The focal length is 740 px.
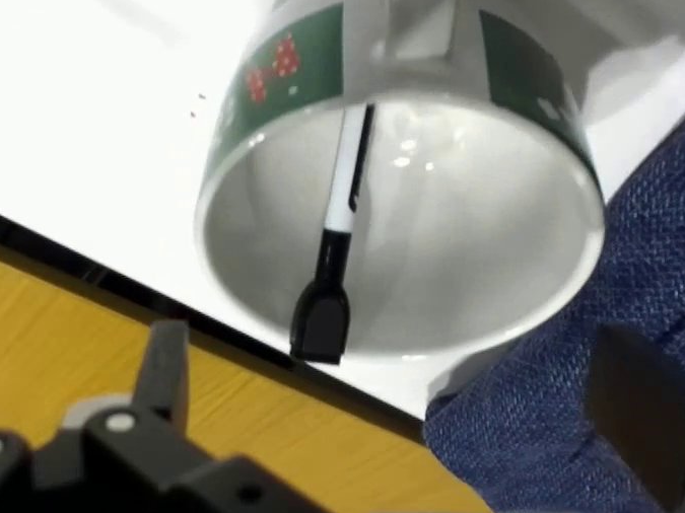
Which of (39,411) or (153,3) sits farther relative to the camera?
(39,411)

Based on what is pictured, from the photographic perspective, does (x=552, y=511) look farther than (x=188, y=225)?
Yes

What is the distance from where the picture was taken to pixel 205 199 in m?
0.21

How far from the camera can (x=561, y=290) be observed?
0.792 ft

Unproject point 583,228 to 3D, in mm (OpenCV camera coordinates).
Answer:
(67, -8, 222)

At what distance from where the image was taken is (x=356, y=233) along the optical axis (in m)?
0.30

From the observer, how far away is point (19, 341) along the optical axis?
43.4 centimetres

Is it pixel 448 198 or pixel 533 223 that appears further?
pixel 448 198

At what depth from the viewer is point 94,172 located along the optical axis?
1.075 ft

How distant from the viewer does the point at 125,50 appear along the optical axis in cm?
27.9

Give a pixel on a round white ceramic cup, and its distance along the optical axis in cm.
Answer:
[453,239], 29.4 cm

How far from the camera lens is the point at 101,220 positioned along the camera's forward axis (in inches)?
13.89

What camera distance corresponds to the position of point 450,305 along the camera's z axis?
280 mm

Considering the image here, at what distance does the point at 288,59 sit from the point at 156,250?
0.612 feet

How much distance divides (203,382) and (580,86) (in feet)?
0.94

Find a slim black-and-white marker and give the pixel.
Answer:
(337, 234)

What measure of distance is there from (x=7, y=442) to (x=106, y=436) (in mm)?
14

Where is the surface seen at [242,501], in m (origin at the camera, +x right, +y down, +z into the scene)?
(-0.012, 0.030, 0.089)

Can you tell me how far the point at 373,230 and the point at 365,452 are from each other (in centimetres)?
27.4
